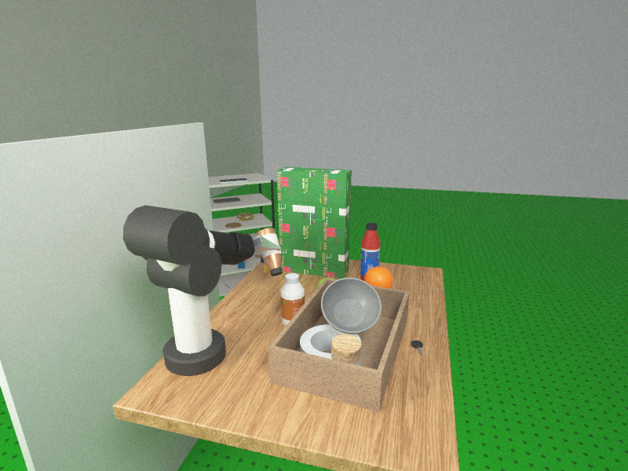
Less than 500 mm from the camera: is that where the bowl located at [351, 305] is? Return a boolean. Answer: false
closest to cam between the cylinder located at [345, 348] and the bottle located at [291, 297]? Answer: the cylinder
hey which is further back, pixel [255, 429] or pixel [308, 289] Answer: pixel [308, 289]
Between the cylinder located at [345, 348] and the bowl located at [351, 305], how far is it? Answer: 149 mm
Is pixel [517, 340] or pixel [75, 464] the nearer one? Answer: pixel [75, 464]
